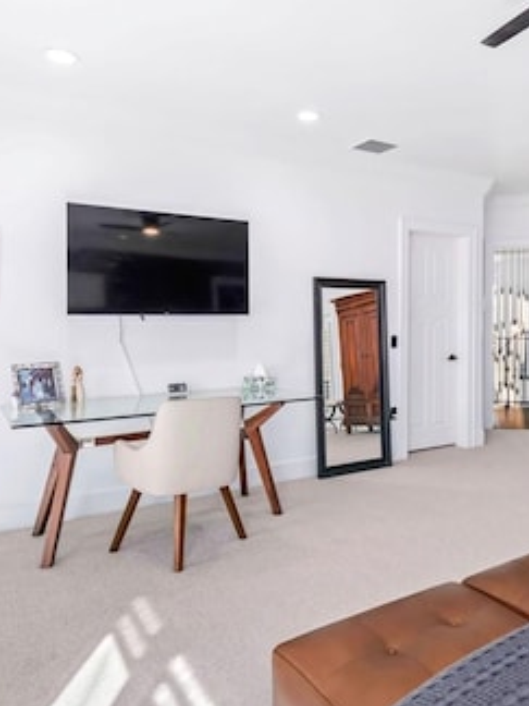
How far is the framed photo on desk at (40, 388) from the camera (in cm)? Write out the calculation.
Opposite edges: (12, 385), (62, 385)
True size ~ 27.7 cm
Size in the image = 62 - 12 = 50 px
Focal length ~ 580 px
Depth = focal length * true size / size in the image = 580 * 27.7 / 50 = 321.3 cm
